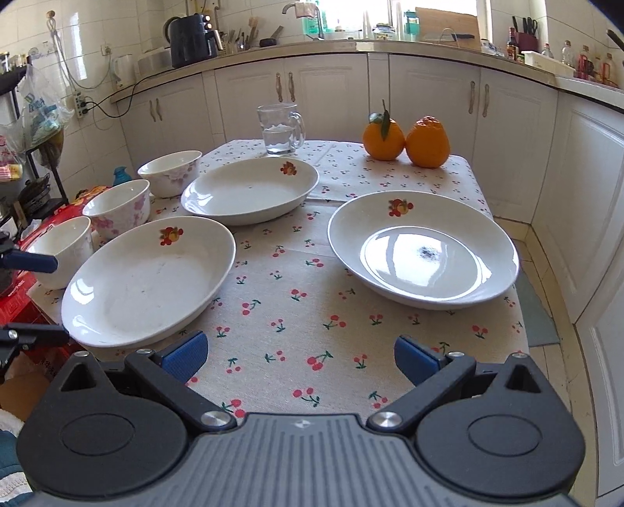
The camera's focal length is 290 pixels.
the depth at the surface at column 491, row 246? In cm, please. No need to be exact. Around 24 cm.
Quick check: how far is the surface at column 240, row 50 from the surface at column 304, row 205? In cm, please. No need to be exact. Somewhere around 151 cm.
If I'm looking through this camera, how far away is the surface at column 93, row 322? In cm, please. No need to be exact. Somewhere near 22 cm.
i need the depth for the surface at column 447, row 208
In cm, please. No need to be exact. Estimated at 29 cm.
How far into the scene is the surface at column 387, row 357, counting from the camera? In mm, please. Estimated at 189 mm.
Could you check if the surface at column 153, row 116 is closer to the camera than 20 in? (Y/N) N
